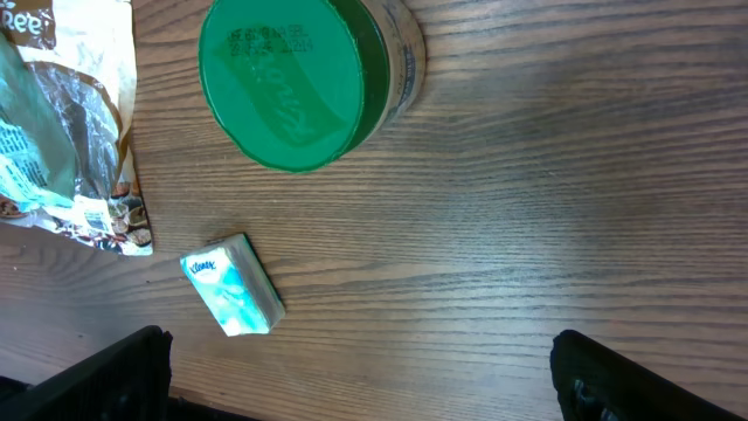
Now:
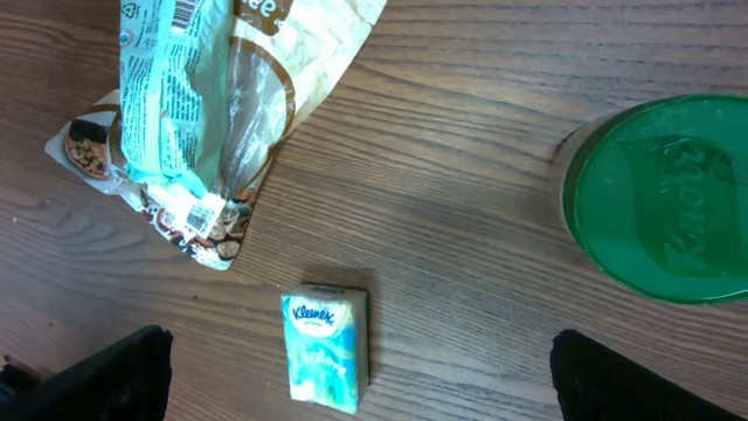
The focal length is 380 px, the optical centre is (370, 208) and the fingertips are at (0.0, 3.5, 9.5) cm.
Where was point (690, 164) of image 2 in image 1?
[260, 49]
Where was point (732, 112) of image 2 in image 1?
out of view
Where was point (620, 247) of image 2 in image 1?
[258, 138]
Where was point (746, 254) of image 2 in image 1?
[333, 111]
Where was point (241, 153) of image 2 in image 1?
[96, 158]
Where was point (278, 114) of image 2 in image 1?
[105, 113]
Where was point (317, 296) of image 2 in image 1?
[203, 251]
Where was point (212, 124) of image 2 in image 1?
[46, 145]
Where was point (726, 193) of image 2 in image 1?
[292, 63]
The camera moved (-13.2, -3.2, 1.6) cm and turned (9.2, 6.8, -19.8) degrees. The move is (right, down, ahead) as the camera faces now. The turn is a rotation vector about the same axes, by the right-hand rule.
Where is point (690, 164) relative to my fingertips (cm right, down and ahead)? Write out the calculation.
Match in image 1: (260, 49)
Lens distortion: small
Corrected for the turn = (260, 49) rotated by (-9.2, -6.8, 19.8) degrees = (268, 78)
Shift in x = 268 - 690 = -422 px
Pixels from centre = 268 - 370 = -102 px
Depth = (focal length * move right - pixels from centre * move ahead) / shift = (380 * (-13.2) - (-102) * 1.6) / (-422) = (-5016 - (-163.2)) / (-422) = -4852.8 / (-422) = 11.5 cm
Right of the camera = (x - centre x) * depth / focal length = (690 - 370) * 11.5 / 380 = 9.7 cm
Down from the camera = (y - centre y) * depth / focal length = (164 - 208) * 11.5 / 380 = -1.3 cm
Offset = (right, down, depth) - fingertips = (9.7, -1.3, 11.5) - (0.0, 3.5, 9.5) = (9.7, -4.8, 2.0) cm
Between the fingers? no
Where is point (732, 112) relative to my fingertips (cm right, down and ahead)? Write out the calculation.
Match in image 1: out of view, so can't triangulate
Depth by eye ≈ 10.8 cm
Right of the camera = (x - centre x) * depth / focal length = (732 - 370) * 10.8 / 380 = 10.3 cm
Down from the camera = (y - centre y) * depth / focal length = (112 - 208) * 10.8 / 380 = -2.7 cm
Offset = (right, down, depth) - fingertips = (10.3, -2.7, 10.8) - (0.0, 3.5, 9.5) = (10.3, -6.2, 1.3) cm
Between the fingers? no
